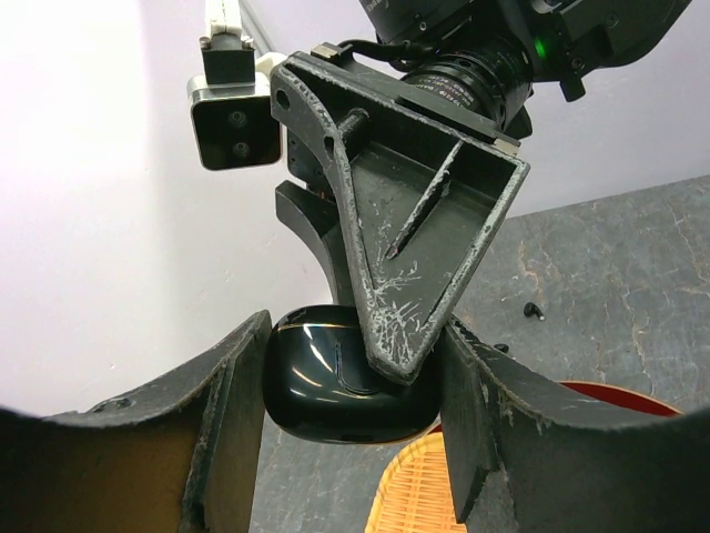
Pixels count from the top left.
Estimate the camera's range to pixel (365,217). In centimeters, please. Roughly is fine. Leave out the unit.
14
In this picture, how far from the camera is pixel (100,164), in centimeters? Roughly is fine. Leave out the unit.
64
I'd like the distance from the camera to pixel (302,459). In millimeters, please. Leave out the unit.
551
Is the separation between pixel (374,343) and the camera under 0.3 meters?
yes
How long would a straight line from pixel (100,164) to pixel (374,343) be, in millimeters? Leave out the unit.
673
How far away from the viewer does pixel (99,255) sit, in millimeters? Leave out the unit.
622
